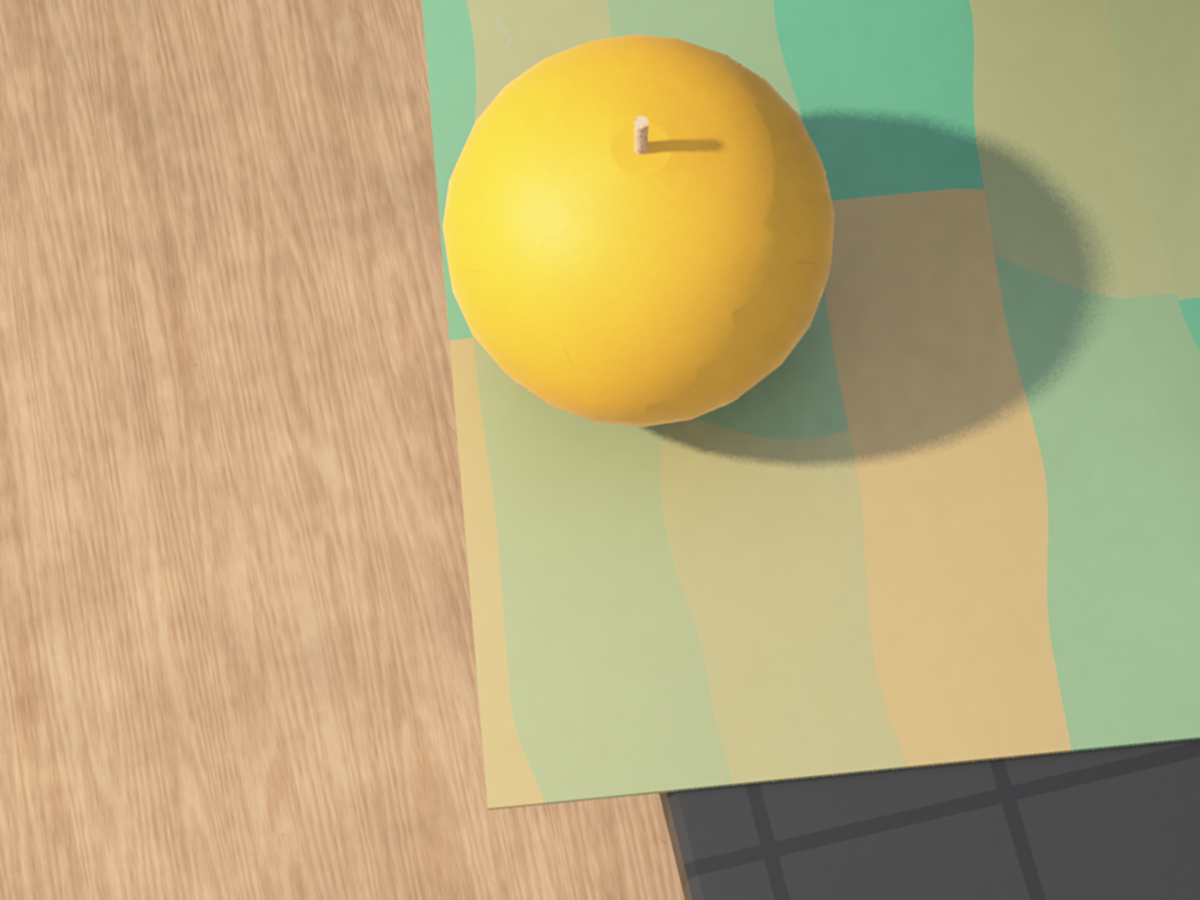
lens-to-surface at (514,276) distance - 39.7 cm
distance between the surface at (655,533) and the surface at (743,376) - 4.8 cm
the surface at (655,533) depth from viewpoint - 44.1 cm
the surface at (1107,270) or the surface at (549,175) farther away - The surface at (1107,270)
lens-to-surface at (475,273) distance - 40.5 cm
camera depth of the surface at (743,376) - 40.9 cm
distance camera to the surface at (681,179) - 39.0 cm
